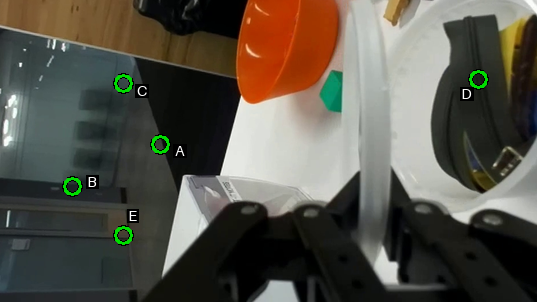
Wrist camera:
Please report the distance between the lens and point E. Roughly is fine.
5.3m
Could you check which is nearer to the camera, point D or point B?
point D
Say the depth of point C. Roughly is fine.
5.4m
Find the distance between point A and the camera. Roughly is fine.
4.7m
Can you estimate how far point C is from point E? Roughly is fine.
1.9m
